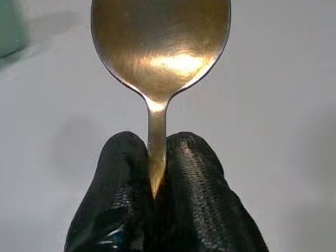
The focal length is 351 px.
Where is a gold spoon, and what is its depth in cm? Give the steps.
Pixel: (161, 10)
Edge pixels: (99, 56), (220, 56)
Size in the image = 220 - 99 = 121 px
Actual size: about 3.9 cm
Depth = focal length * actual size / size in the image = 351 * 3.9 / 121 = 11.3 cm
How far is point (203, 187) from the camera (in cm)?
7.1
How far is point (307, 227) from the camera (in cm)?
19.7
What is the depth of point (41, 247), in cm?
20.9
